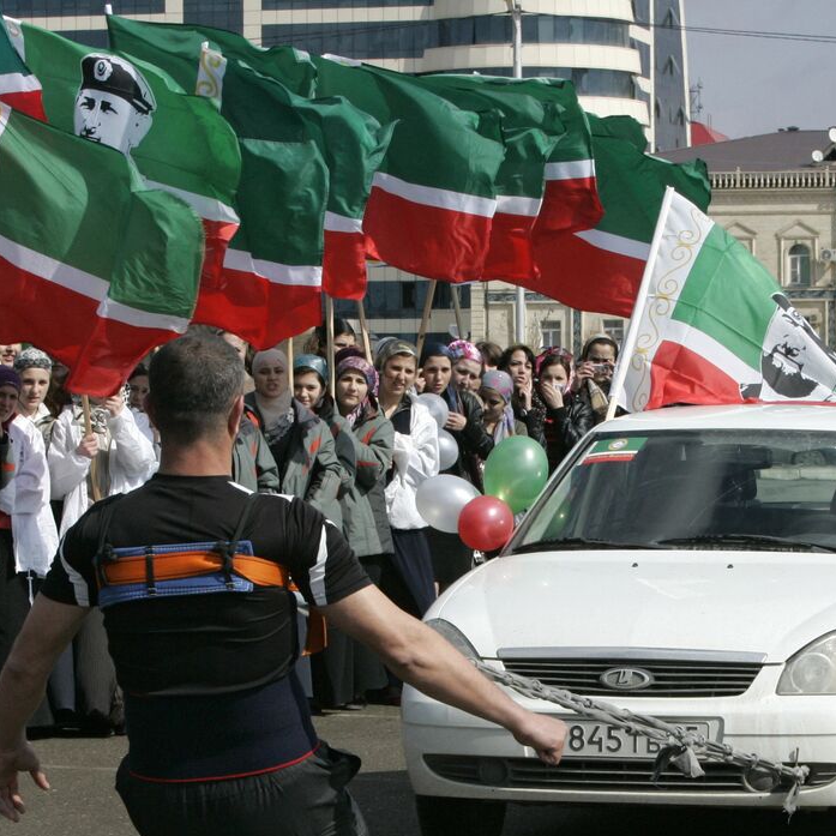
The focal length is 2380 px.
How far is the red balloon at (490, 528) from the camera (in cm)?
1139.8
